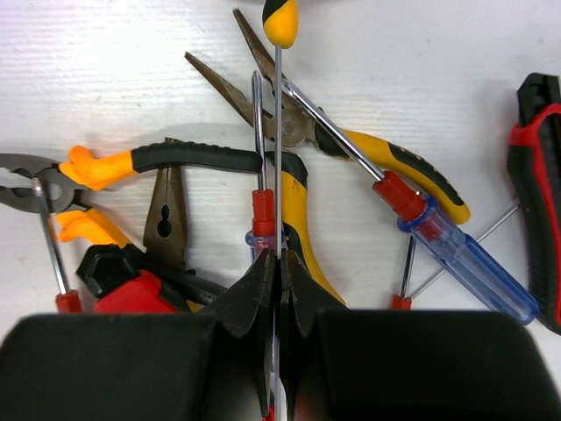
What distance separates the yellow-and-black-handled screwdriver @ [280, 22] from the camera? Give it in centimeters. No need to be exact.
13 centimeters
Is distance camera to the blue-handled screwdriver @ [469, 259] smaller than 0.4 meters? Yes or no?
Yes
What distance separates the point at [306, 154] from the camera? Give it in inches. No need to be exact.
7 inches
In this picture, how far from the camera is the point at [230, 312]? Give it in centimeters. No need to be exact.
8 centimeters
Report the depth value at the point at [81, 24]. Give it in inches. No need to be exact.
6 inches
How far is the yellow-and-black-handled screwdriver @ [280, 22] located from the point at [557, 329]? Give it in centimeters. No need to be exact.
22 centimeters
